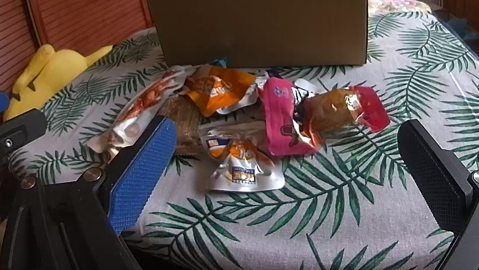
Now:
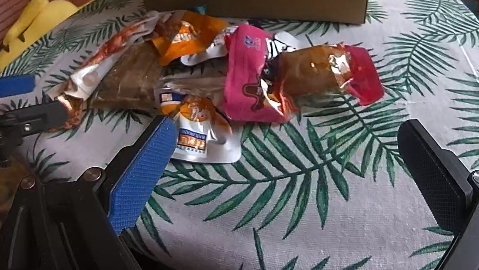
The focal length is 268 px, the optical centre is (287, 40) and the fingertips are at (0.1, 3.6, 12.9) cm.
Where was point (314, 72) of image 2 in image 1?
[335, 111]
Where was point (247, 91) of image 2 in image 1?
[284, 131]
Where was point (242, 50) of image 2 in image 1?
[275, 99]
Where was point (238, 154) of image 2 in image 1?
[283, 181]
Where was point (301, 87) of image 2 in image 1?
[324, 124]
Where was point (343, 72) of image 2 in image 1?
[356, 109]
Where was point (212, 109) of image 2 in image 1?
[254, 148]
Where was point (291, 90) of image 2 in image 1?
[317, 127]
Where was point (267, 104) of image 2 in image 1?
[301, 140]
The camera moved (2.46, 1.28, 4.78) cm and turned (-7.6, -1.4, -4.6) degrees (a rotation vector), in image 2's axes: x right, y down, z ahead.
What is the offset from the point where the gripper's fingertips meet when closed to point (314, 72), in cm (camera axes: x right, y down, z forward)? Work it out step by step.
In image 1: (335, 111)
Lens distortion: small
Corrected for the turn = (335, 111) rotated by (7.6, 1.4, 4.6) degrees = (336, 78)
Disparity in x = 336 - 314 = 22 px
Pixels from centre = 336 - 287 = 49 px
Depth = (focal length · move right - pixels from centre · move ahead) / disparity = (268 · 2.46 - 49 · 4.78) / 22 = (659.28 - 234.22) / 22 = 425.06 / 22 = 19.3 cm
Right of the camera = (x - centre x) · depth / focal length = (314 - 287) · 19.3 / 268 = 1.9 cm
Down from the camera = (y - centre y) · depth / focal length = (72 - 40) · 19.3 / 268 = 2.3 cm
Offset = (right, down, depth) - fingertips = (1.9, 2.3, 19.3) - (0.1, 3.6, 12.9) = (1.8, -1.3, 6.4) cm
Between the fingers? no
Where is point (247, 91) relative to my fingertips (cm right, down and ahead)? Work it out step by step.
In image 1: (284, 131)
Lens distortion: small
Corrected for the turn = (284, 131) rotated by (7.6, 1.4, 4.6) degrees = (285, 93)
Disparity in x = 285 - 247 = 38 px
Pixels from centre = 285 - 287 = -2 px
Depth = (focal length · move right - pixels from centre · move ahead) / disparity = (268 · 2.46 - (-2) · 4.78) / 38 = (659.28 - (-9.56)) / 38 = 668.84 / 38 = 17.6 cm
Right of the camera = (x - centre x) · depth / focal length = (247 - 287) · 17.6 / 268 = -2.6 cm
Down from the camera = (y - centre y) · depth / focal length = (91 - 40) · 17.6 / 268 = 3.3 cm
Offset = (right, down, depth) - fingertips = (-2.6, 3.3, 17.6) - (0.1, 3.6, 12.9) = (-2.7, -0.3, 4.7) cm
Between the fingers? no
